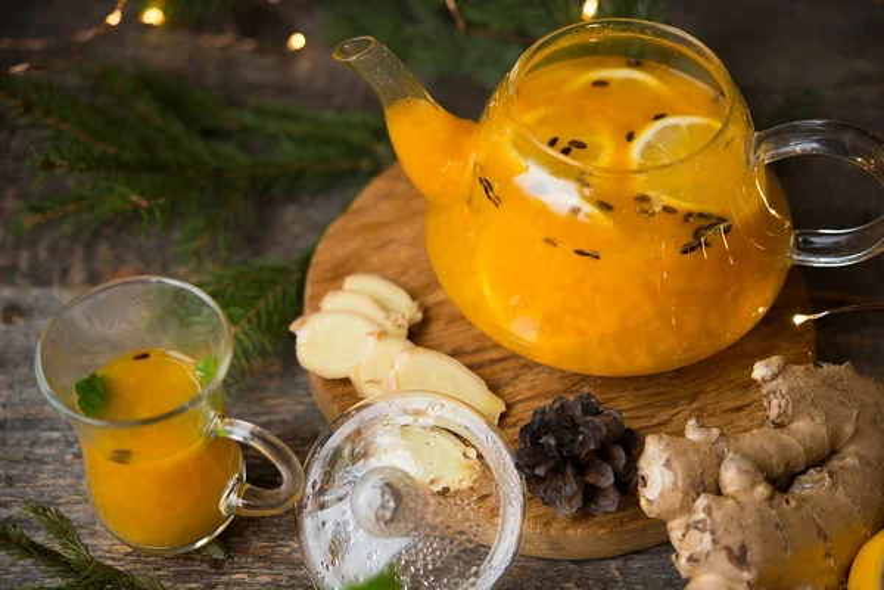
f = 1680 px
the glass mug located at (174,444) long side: 9.8 centimetres
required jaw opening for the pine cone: 4.4 centimetres
